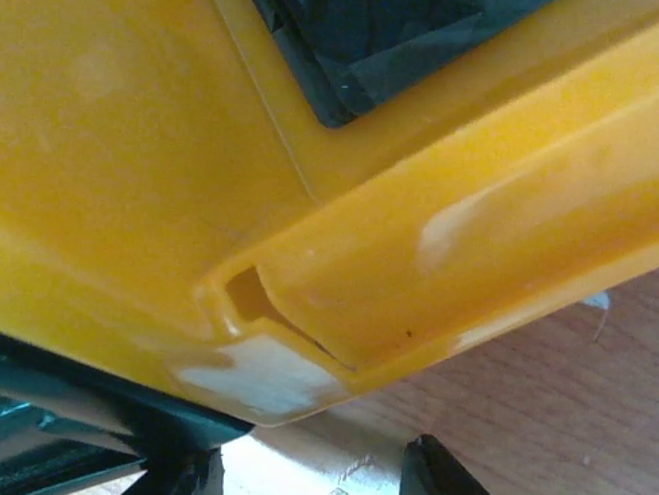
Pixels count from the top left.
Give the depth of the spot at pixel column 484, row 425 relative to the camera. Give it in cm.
9.3 cm

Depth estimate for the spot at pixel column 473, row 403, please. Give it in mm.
92 mm

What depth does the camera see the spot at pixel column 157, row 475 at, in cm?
6.8 cm

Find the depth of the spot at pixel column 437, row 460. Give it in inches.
3.0 in

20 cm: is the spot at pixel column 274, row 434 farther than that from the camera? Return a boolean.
false

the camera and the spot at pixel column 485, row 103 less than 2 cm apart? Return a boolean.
false

